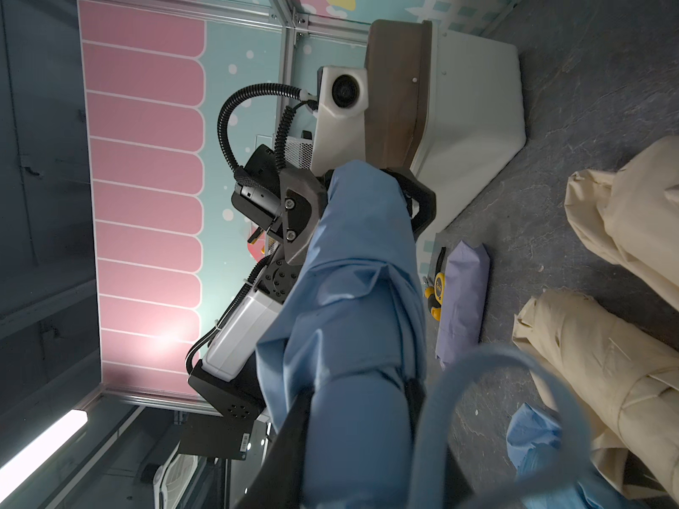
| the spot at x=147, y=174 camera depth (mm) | 792 |
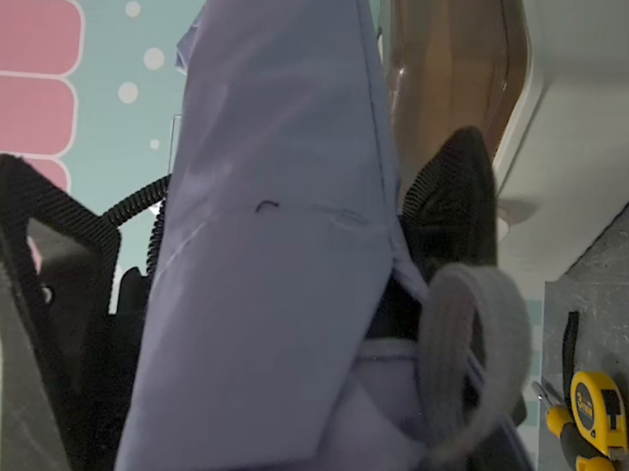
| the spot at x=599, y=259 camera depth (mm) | 536 |
